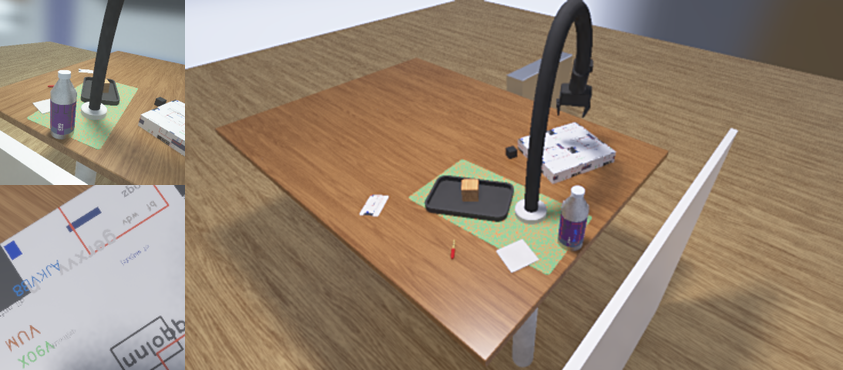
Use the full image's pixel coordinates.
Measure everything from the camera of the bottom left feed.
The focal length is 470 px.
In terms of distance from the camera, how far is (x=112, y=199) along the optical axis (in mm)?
276

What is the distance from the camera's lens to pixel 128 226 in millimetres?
271

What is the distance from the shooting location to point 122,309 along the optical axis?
10.24 inches

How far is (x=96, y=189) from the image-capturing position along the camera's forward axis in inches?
10.95

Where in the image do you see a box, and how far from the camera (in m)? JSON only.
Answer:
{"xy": [95, 365], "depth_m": 0.254}
